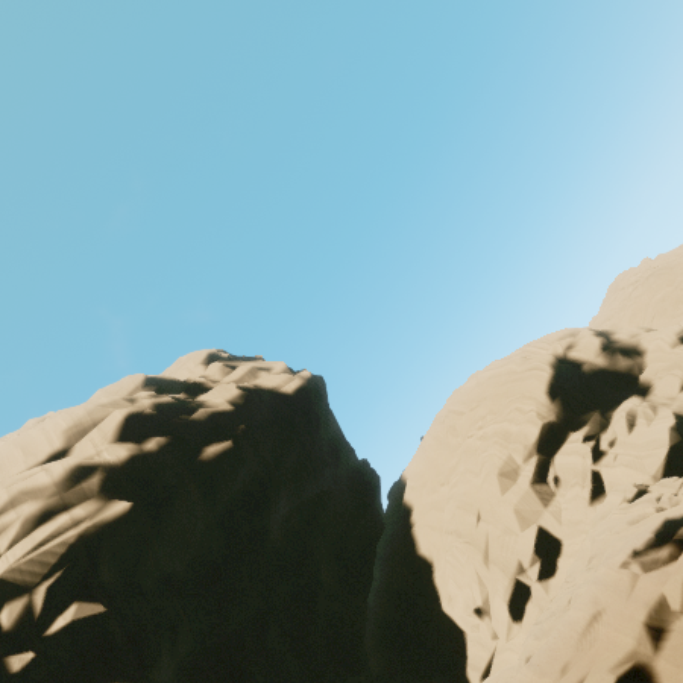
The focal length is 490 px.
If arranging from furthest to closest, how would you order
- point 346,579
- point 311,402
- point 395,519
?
point 311,402 > point 346,579 > point 395,519

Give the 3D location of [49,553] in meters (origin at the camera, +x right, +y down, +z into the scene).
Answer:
(-11.82, 8.74, 20.16)

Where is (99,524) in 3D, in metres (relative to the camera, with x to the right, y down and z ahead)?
(-10.51, 8.12, 21.58)

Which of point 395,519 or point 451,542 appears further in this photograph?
point 395,519

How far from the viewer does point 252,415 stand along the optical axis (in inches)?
1338

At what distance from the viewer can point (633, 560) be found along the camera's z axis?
11125mm

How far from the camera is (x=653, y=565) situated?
11.1 m

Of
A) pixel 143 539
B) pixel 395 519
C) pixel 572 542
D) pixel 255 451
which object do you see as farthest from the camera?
pixel 255 451

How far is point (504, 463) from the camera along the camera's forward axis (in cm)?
1945

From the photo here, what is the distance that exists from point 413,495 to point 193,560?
11.6m

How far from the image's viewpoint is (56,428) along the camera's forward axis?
29457mm

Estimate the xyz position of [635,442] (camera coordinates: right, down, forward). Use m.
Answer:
(11.56, 4.04, 18.10)

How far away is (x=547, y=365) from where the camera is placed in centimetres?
2318

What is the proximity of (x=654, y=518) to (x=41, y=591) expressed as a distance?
847 inches

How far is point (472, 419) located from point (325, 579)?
500 inches

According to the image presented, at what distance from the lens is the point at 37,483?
23384 mm

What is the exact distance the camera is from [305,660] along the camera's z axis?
21.4 meters

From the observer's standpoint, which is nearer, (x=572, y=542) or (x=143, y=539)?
(x=572, y=542)

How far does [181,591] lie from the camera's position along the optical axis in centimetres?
2202

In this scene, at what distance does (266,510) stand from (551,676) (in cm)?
2006

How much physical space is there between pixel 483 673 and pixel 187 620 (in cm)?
1237

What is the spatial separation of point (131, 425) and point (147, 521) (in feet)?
27.8
